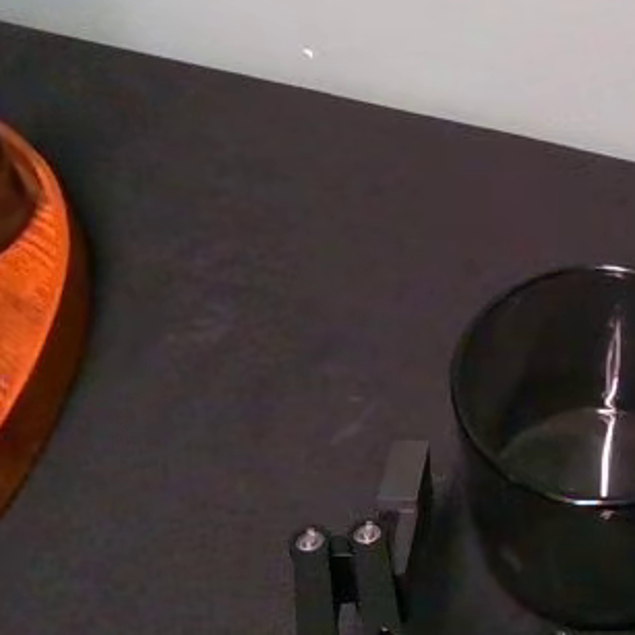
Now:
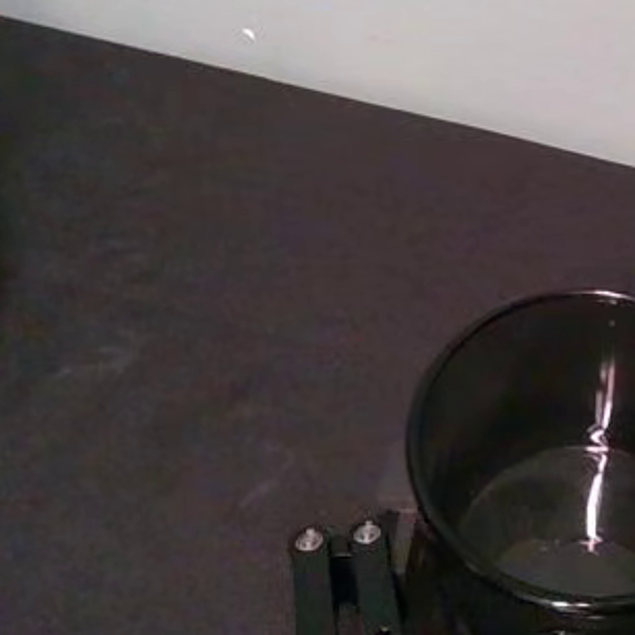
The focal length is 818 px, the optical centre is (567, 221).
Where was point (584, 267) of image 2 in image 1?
[611, 252]
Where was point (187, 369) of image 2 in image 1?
[273, 337]
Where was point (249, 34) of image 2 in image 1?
[307, 53]
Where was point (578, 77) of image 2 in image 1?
[606, 86]
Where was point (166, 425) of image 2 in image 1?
[259, 382]
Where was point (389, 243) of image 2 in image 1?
[442, 232]
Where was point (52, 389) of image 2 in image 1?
[159, 354]
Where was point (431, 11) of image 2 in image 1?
[475, 29]
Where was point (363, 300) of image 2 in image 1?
[421, 280]
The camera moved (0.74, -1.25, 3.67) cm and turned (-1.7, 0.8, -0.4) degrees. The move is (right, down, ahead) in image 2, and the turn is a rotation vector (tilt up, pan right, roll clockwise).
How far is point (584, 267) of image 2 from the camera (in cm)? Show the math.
Match in image 1: (611, 252)
Lens distortion: small
Without the rotation = (611, 252) rotated by (1.7, -0.8, 0.4) degrees = (599, 228)
Parallax in y = 228 - 267 = -39 px
Pixels from centre = 228 - 221 = 7 px
Depth = (focal length * move down - pixels from centre * move ahead) / parallax = (818 * (-1.25) - 7 * 3.67) / (-39) = (-1022.5 - 25.69) / (-39) = -1048.19 / (-39) = 26.9 cm
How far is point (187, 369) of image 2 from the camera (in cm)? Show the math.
Match in image 1: (273, 337)
Lens distortion: small
Without the rotation = (273, 337) rotated by (1.7, -0.8, 0.4) degrees = (260, 311)
Parallax in x = 260 - 187 = 73 px
Pixels from centre = 260 - 567 = -307 px
Depth = (focal length * move right - pixels from centre * move ahead) / parallax = (818 * 0.74 - (-307) * 3.67) / 73 = (605.32 - (-1126.69)) / 73 = 1732.01 / 73 = 23.7 cm
